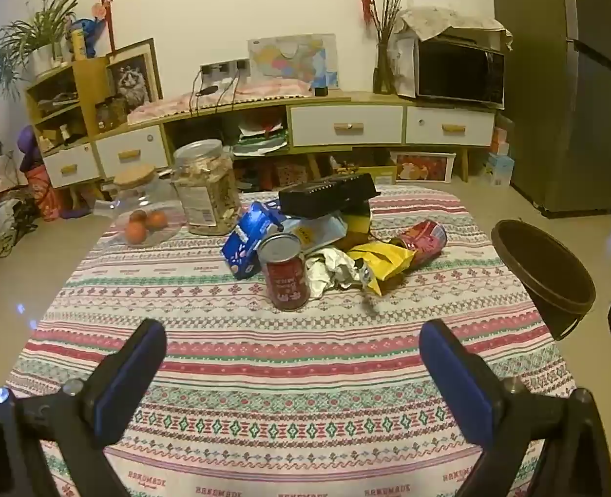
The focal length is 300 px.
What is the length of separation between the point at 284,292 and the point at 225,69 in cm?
124.1

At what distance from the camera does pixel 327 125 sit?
111.6cm

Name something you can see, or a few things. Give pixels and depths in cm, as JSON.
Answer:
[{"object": "patterned tablecloth", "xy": [284, 400], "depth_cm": 26.2}]

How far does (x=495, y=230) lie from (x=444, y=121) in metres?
0.865

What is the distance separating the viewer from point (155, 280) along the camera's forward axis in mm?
406

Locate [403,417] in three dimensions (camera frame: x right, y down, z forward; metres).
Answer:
(0.092, 0.157, 0.236)

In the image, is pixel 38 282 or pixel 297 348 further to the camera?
pixel 38 282

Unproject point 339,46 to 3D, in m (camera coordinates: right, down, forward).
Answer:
(0.167, -0.924, 1.146)

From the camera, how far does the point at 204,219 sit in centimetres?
47.8

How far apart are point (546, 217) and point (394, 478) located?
137.2 centimetres

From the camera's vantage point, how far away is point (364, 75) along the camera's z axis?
1.232 metres

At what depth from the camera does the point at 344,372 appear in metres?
0.284

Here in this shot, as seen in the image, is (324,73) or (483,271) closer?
(483,271)

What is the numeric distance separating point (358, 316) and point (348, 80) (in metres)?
1.261

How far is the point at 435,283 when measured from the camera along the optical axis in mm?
374

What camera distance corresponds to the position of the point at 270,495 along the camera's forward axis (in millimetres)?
182

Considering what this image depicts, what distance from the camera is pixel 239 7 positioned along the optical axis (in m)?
1.004
